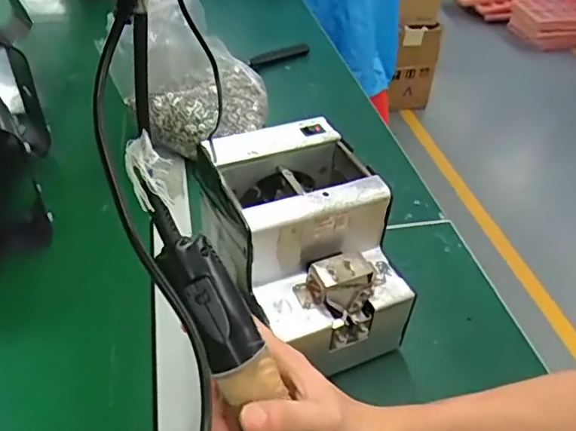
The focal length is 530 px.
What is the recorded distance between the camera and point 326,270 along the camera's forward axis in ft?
1.370

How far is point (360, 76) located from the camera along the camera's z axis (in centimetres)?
132.9

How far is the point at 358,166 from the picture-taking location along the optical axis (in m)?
0.454

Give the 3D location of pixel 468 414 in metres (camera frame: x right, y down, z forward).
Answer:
(0.129, 0.142, 0.380)

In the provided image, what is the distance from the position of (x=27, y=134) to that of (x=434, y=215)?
1.736 ft

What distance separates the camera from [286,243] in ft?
1.344

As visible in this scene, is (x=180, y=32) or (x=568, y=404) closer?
(x=568, y=404)

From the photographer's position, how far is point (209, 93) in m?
0.660

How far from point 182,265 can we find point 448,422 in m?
0.220

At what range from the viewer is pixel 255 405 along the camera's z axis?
12.35 inches

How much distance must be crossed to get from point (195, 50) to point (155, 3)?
0.237ft

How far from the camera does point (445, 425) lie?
37.4cm

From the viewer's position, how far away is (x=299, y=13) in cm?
119.2

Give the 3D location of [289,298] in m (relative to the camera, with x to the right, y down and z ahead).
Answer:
(0.001, 0.066, 0.418)

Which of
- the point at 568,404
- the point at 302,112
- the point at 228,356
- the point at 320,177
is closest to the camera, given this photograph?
the point at 228,356

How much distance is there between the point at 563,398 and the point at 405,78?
1.945 metres

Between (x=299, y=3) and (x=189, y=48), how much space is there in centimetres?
60.2

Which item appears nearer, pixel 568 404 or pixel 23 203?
pixel 568 404

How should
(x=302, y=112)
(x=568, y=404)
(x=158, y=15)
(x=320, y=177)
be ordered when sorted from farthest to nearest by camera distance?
(x=302, y=112) → (x=158, y=15) → (x=320, y=177) → (x=568, y=404)

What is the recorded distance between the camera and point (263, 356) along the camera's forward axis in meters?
0.332

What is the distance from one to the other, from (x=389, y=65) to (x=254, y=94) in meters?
1.013

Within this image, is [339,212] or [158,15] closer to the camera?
[339,212]

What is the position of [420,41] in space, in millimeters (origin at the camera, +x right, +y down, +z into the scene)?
(520, -686, 2087)
